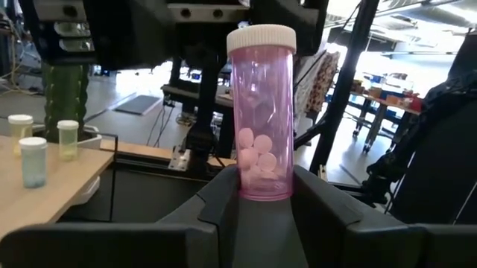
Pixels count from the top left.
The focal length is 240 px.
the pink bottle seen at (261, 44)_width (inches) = 0.9
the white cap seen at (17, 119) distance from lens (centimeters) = 35.0
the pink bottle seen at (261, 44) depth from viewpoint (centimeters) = 8.9
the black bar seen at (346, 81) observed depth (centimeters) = 65.8
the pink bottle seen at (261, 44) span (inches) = 2.6
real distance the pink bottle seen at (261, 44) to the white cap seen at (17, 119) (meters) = 0.424
